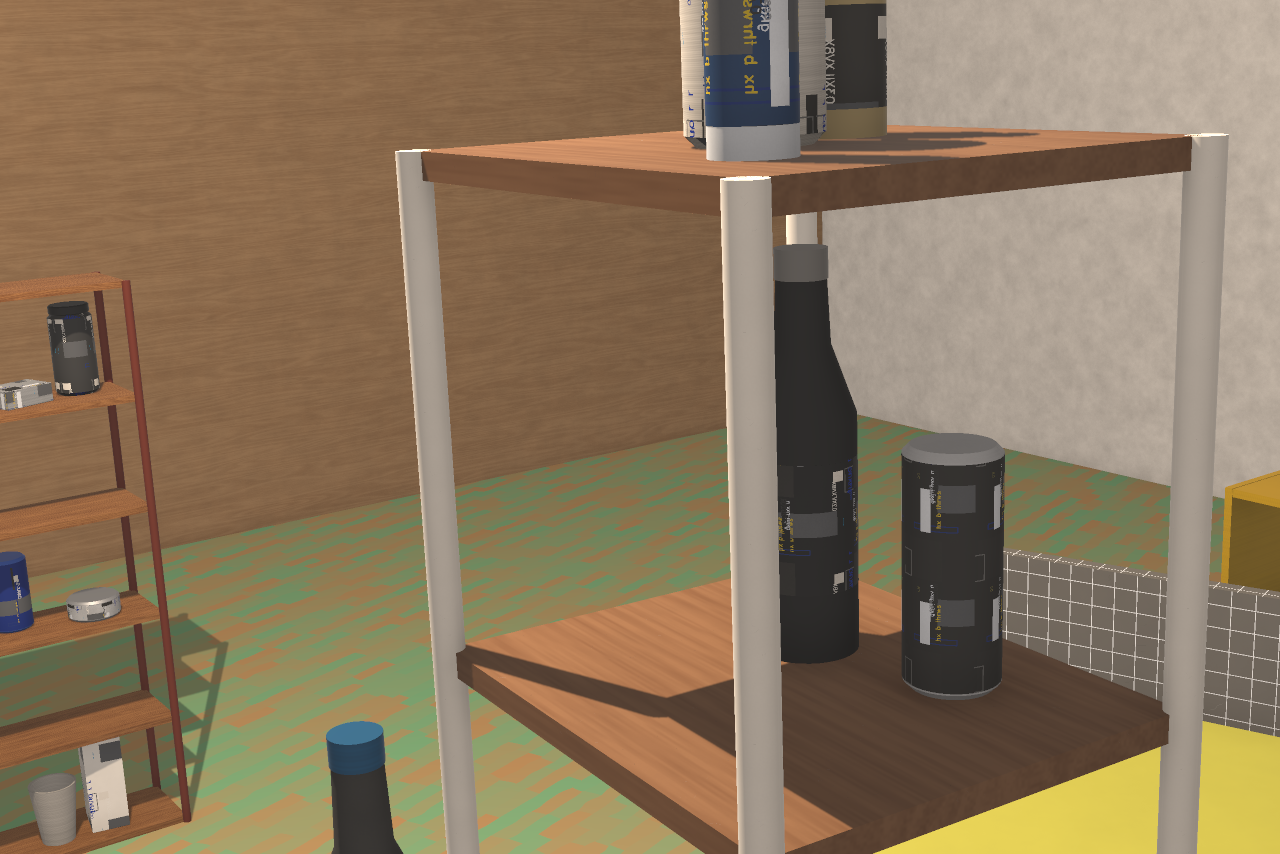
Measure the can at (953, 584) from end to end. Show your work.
True span: about 13.9 cm
Edges: (953, 433), (953, 699)
Span in the image = 699 - 433 = 266 px
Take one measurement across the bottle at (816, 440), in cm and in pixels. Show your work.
True span: about 23.4 cm
Edges: (812, 244), (821, 662)
Span in the image = sqrt((821 - 812)^2 + (662 - 244)^2) = 418 px
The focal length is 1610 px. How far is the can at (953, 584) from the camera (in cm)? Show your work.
Depth = focal length * true span / span in the image = 1610 * 13.9 / 266 = 84.1 cm
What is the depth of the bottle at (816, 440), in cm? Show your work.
Depth = focal length * true span / span in the image = 1610 * 23.4 / 418 = 90.1 cm
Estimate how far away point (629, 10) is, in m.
4.96
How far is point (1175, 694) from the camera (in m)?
0.81
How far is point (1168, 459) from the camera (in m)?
4.56
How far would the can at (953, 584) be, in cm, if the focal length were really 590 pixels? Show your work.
Depth = focal length * true span / span in the image = 590 * 13.9 / 266 = 30.8 cm
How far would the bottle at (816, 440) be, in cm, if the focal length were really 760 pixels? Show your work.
Depth = focal length * true span / span in the image = 760 * 23.4 / 418 = 42.5 cm
